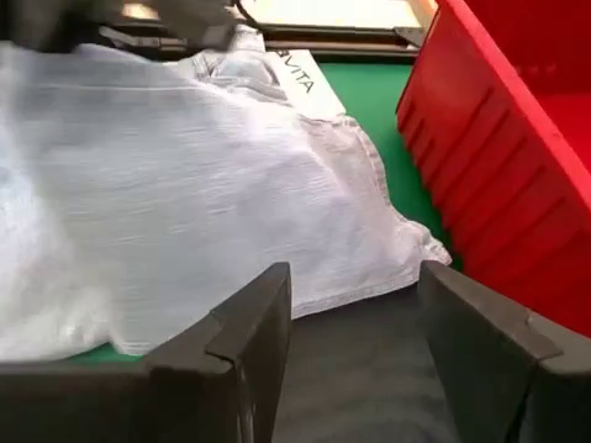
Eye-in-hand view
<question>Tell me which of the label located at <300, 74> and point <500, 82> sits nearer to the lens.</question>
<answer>Point <500, 82></answer>
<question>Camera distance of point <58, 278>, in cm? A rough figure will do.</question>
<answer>37 cm</answer>
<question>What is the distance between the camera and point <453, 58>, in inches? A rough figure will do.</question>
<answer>15 in</answer>
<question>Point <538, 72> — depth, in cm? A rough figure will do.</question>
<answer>58 cm</answer>
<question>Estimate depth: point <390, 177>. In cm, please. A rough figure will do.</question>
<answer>52 cm</answer>
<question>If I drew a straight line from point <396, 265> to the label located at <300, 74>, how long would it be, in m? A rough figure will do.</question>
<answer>0.36 m</answer>
